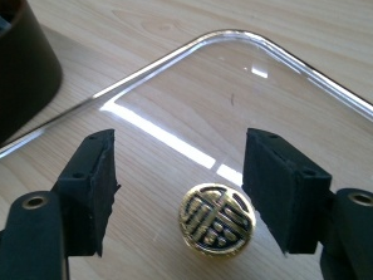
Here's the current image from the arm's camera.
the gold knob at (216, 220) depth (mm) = 145
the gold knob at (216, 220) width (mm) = 40
